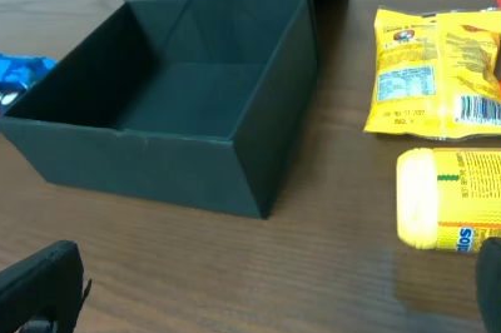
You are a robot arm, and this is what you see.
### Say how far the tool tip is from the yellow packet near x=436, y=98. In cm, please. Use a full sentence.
Distance from the claw tips to the yellow packet near x=436, y=98 is estimated at 23.4 centimetres.

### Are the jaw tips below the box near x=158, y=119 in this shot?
Yes.

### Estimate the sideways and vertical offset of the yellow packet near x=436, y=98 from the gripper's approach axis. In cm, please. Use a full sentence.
In the gripper frame, pointing the fingers straight at the yellow packet near x=436, y=98 calls for a shift of 11.6 centimetres to the right and 3.3 centimetres down.

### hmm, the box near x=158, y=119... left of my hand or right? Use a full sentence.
Aligning the TCP with the box near x=158, y=119 requires a shift to the left.

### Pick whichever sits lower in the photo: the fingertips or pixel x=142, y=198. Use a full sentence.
In the photo, the fingertips appear lower than pixel x=142, y=198.

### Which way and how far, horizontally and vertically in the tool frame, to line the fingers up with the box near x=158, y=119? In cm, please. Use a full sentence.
The in-plane displacement from the gripper axis to the box near x=158, y=119 amounts to 11.0 centimetres to the left and 8.5 centimetres down.

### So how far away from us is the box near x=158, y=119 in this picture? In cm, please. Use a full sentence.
The box near x=158, y=119 appears at a camera distance of 38.4 centimetres.

